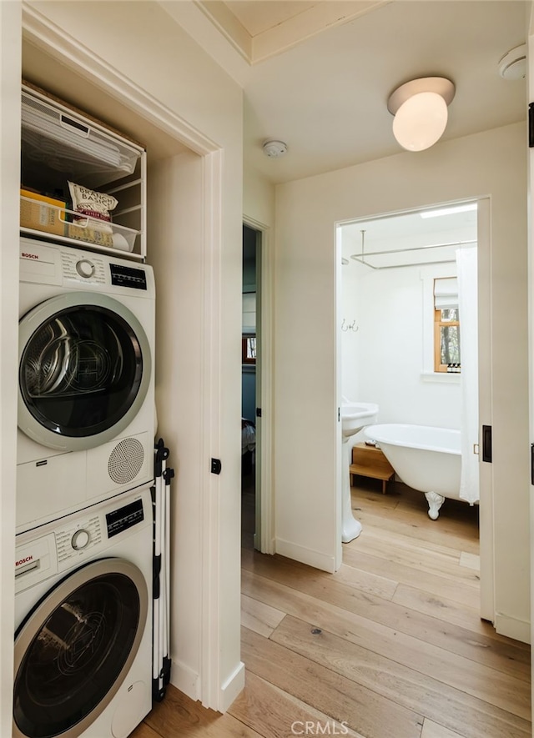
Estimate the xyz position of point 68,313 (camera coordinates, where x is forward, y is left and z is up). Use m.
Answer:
(1.03, 0.58, 0.16)

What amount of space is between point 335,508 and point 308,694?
3.14 ft

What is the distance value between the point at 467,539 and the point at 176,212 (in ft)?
9.53

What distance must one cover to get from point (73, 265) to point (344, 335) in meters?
2.99

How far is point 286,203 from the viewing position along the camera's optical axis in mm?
2361

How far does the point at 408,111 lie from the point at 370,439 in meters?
2.47

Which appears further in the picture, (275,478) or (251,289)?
(251,289)

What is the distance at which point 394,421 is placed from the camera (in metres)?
3.80

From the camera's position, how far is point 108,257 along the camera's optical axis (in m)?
1.15

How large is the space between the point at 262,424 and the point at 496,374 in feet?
4.58

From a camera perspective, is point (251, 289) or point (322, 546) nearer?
point (322, 546)

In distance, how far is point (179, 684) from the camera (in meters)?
1.43

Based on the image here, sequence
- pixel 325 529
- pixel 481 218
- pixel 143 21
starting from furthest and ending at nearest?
pixel 325 529 → pixel 481 218 → pixel 143 21

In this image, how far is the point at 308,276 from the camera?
2287 mm

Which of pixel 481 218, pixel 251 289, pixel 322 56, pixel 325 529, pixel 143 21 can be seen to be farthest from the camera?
pixel 251 289

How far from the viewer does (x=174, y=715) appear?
4.34 ft

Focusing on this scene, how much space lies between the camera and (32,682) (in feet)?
3.13

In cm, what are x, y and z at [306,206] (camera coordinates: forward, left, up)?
(228, -26, 107)

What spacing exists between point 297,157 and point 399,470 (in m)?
2.48

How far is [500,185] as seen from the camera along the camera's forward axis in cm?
173

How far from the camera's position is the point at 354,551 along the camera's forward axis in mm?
2424

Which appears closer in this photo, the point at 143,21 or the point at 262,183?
the point at 143,21

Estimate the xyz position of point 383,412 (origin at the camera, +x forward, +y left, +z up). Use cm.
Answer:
(386, -129, -48)
